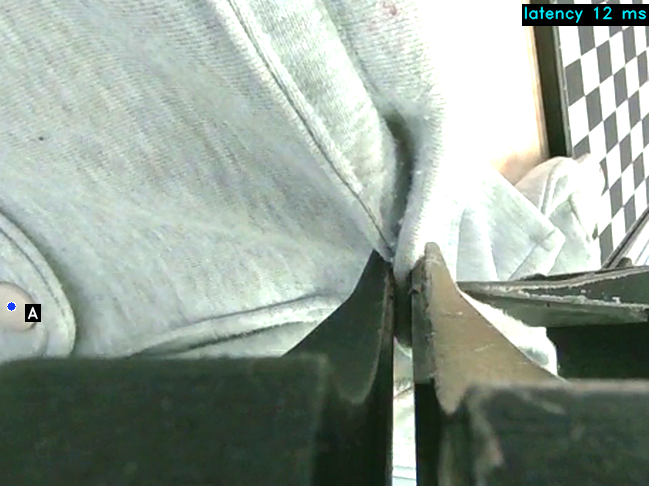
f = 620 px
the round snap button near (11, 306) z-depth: 0.17 m.
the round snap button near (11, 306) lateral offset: Left: 0.11 m.
